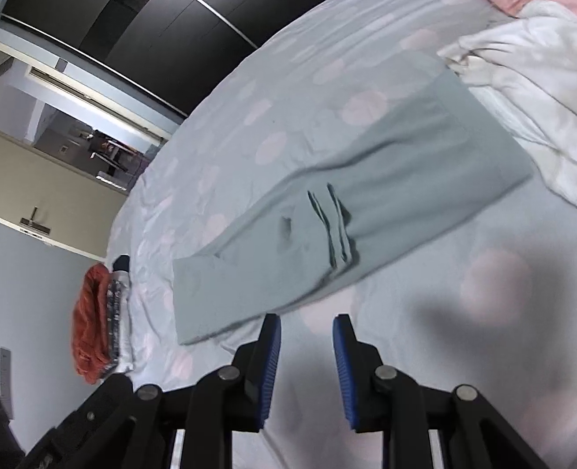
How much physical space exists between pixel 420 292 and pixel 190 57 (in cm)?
185.2

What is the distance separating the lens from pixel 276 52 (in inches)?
24.48

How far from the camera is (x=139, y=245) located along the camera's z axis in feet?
2.481

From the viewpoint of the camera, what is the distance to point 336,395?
0.236 m

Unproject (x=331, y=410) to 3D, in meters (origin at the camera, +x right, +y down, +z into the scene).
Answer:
(0.042, 0.179, 0.233)

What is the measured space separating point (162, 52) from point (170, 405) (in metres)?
1.934

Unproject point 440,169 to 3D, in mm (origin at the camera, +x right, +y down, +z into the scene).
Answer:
(155, -69, 243)

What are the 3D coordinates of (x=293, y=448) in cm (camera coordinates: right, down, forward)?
(0.1, 24.2, 23.9)

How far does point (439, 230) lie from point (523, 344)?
131 mm

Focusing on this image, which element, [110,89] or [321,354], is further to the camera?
[110,89]

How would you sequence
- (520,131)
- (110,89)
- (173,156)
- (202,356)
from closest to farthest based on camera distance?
(520,131), (202,356), (173,156), (110,89)

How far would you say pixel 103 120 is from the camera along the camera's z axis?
166.7cm

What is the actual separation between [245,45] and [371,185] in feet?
5.247

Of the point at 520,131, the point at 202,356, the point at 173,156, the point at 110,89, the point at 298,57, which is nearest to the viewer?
the point at 520,131

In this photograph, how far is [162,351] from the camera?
1.562 ft

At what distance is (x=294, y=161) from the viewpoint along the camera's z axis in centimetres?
39.7

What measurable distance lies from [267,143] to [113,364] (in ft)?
2.254

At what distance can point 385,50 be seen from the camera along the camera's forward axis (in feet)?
1.179

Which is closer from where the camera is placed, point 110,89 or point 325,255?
point 325,255

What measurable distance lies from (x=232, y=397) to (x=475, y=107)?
1.085 ft

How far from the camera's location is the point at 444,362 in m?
0.183

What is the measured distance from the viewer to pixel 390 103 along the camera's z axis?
12.41 inches

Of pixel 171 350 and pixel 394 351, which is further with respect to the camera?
pixel 171 350
